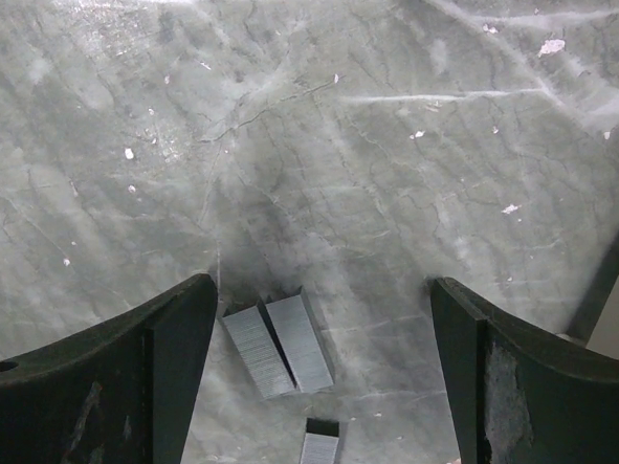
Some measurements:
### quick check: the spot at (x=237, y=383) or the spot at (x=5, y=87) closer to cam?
The spot at (x=5, y=87).

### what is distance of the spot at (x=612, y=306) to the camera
Approx. 133 millimetres.

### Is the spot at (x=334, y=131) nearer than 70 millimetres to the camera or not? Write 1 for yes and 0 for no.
0

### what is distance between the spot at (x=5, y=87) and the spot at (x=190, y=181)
Approx. 60 millimetres.

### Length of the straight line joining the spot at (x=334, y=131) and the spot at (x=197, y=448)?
Approx. 130 millimetres.

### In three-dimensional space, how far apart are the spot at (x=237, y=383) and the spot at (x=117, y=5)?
Approx. 128 millimetres.

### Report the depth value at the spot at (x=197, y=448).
Approx. 177 millimetres.

